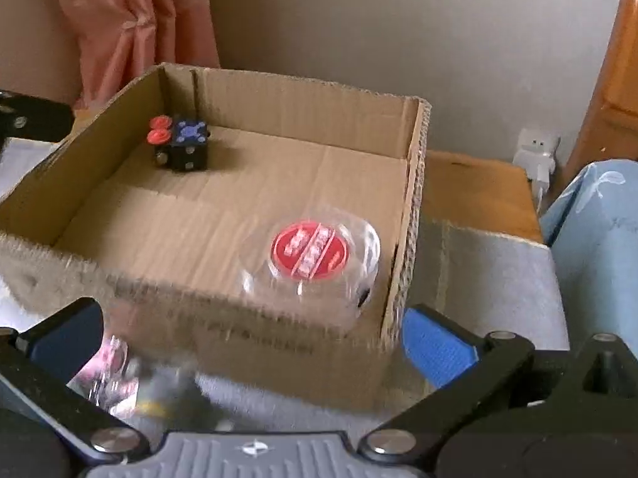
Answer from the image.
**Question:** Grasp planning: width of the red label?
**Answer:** about 4.4 centimetres

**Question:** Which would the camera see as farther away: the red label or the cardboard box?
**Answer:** the cardboard box

